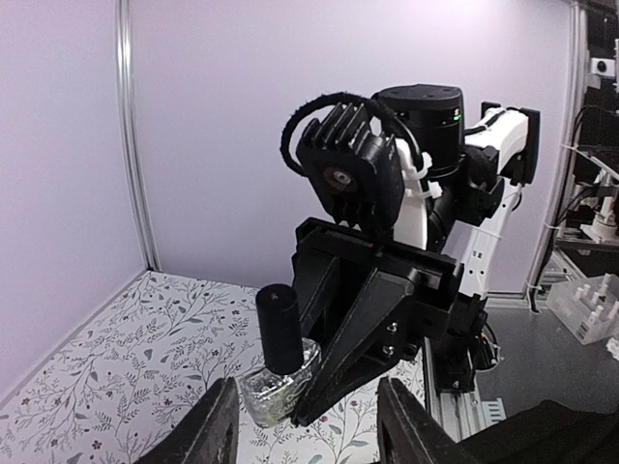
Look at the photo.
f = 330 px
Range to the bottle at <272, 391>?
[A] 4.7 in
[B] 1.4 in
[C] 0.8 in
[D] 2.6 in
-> [A] 4.7 in
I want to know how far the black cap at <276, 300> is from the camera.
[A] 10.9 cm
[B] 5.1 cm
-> [A] 10.9 cm
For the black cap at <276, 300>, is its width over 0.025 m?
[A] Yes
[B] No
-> [B] No
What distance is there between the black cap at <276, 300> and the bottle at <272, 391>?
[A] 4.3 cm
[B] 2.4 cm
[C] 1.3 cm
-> [A] 4.3 cm
